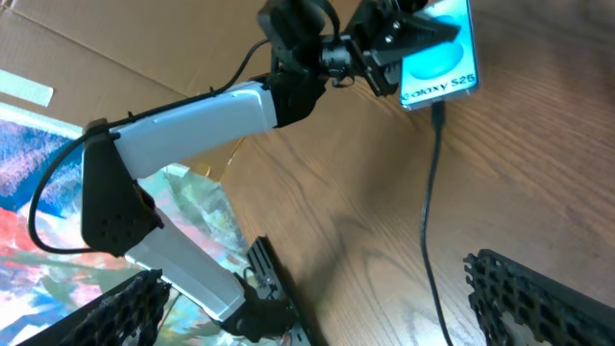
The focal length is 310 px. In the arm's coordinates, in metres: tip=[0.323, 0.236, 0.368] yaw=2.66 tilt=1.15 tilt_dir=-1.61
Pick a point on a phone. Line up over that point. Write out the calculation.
Phone: pixel (438, 68)
Going straight down, the gripper lands at: (551, 338)
Offset right in the picture ≈ 0.020 m, after correcting for the viewing angle (in raw pixels, the point is left of the landing spot)
Offset up in the picture ≈ 0.215 m
Picture right, in the arm's axes = (cos(yaw), sin(yaw)) = (cos(2.66), sin(2.66)) = (-0.886, 0.463)
Picture up, in the arm's axes = (-sin(yaw), cos(yaw)) = (-0.463, -0.886)
Move = offset right × picture right + offset up × picture up = 0.020 × (-0.886, 0.463) + 0.215 × (-0.463, -0.886) = (-0.117, -0.181) m
New position = tip + move = (0.323, 0.236) + (-0.117, -0.181) = (0.206, 0.055) m
Distance to move = √((-0.117)² + (-0.181)²) = 0.216 m
Lined up already (within 0.02 m)? 0.216 ≥ 0.02, so no
